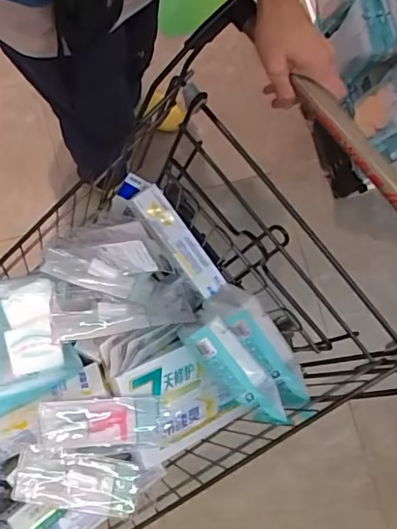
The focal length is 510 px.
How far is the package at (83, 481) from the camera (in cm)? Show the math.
Edges: (15, 471), (139, 491)
Physical size ≈ 15.4 cm
Size in pixels = sqrt((139 - 15)^2 + (491 - 471)^2) = 126 px
Distance = focal length * physical size / size in pixels = 510 * 15.4 / 126 = 62.3 cm
